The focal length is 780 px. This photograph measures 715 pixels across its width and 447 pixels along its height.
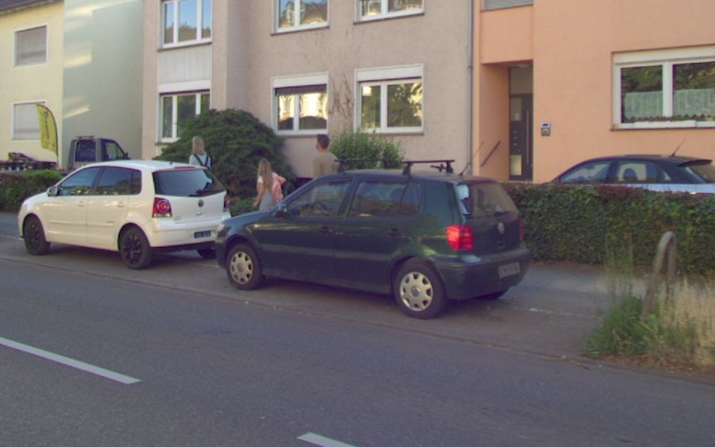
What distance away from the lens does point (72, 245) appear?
11428 millimetres

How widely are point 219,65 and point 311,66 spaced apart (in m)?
3.08

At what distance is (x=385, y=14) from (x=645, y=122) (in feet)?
24.6

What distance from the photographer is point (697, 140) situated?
16.9m

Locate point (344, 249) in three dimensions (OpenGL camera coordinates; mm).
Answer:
(-152, -260, -8288)

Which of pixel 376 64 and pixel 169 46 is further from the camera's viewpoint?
pixel 169 46

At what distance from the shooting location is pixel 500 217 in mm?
7886

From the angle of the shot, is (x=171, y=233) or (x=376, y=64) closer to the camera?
(x=171, y=233)

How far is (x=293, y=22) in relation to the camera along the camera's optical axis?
26.3 meters

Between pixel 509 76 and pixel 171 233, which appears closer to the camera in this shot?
pixel 171 233

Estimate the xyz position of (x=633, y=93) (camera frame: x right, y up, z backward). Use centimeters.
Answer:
(608, 284, -1788)

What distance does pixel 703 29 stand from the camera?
54.6 feet

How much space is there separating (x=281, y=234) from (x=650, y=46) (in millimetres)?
11709

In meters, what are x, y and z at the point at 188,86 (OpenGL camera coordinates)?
(-5.48, 4.25, -24.70)

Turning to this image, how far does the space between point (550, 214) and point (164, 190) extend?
17.4ft

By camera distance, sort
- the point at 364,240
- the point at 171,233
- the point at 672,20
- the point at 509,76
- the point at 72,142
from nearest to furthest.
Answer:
the point at 364,240 → the point at 171,233 → the point at 672,20 → the point at 509,76 → the point at 72,142

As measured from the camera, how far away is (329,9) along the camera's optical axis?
22.3 metres

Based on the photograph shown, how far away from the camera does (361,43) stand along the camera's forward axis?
856 inches

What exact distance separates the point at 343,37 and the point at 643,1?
8175mm

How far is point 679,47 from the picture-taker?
1713 cm

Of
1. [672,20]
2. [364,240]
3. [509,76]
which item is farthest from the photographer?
[509,76]

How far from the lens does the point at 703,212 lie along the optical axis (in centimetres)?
1010

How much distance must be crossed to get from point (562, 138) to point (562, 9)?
2904 millimetres
